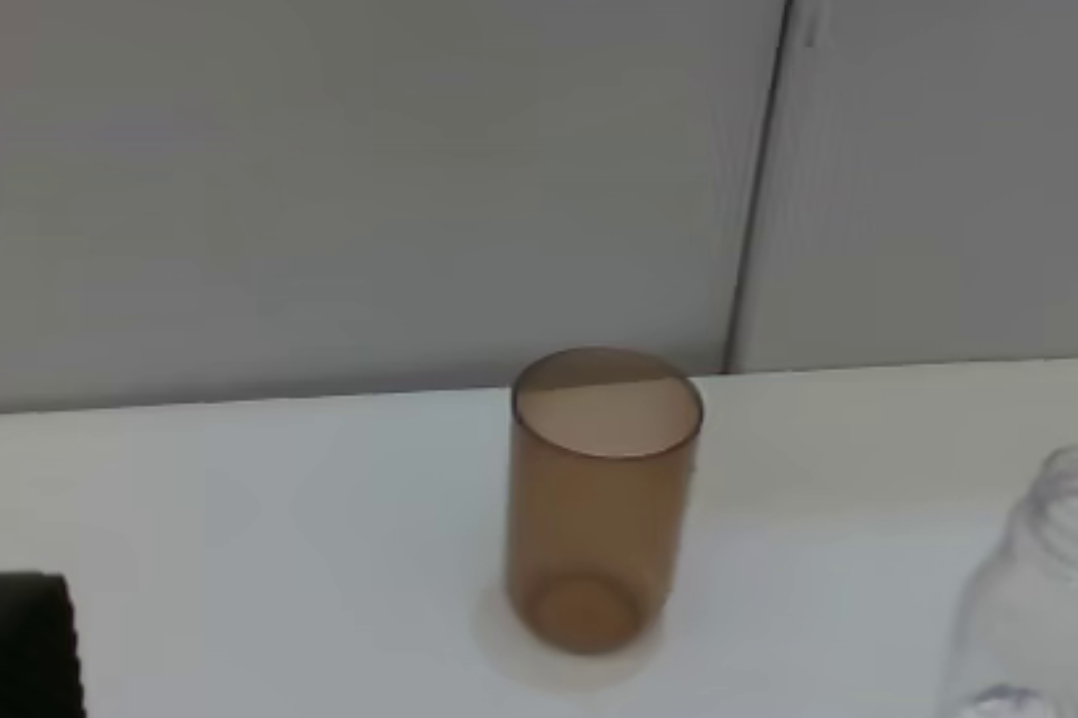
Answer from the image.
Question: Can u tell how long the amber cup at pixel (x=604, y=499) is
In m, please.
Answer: 0.110 meters

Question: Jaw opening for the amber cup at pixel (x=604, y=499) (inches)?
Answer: 2.4 inches

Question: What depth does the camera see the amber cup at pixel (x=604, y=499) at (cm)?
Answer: 53.5 centimeters

